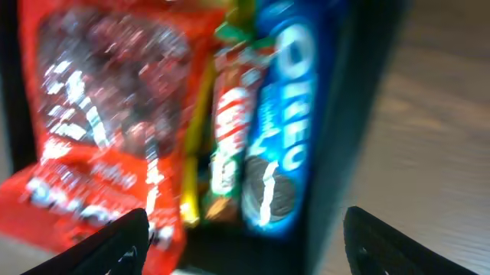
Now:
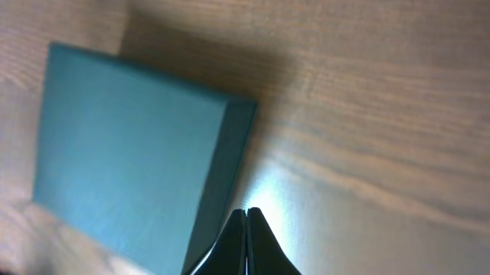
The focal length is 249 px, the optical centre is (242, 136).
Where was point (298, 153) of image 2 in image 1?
[450, 91]
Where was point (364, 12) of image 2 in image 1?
out of view
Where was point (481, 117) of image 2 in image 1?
out of view
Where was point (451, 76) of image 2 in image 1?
out of view
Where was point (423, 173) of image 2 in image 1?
out of view
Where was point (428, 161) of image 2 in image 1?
out of view
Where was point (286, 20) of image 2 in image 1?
out of view
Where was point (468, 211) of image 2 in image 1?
out of view
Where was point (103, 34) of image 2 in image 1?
out of view
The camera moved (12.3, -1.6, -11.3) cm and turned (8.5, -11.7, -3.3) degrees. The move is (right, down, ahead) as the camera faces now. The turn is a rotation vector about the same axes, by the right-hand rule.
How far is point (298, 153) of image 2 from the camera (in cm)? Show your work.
Match in image 1: (450, 91)
Lens distortion: small
Without the rotation = (450, 91) rotated by (-8.5, 11.7, 3.3) degrees = (553, 139)
Parallax in x = 553 - 298 = 255 px
Pixels from centre = 553 - 242 = 311 px
Depth = (focal length · move right - pixels from centre · move ahead) / parallax = (249 · 12.3 - 311 · (-11.3)) / 255 = (3062.7 - (-3514.3)) / 255 = 6577 / 255 = 25.8 cm
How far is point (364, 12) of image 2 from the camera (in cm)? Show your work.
Match in image 1: out of view, so can't triangulate
Estimated depth ≈ 21.9 cm
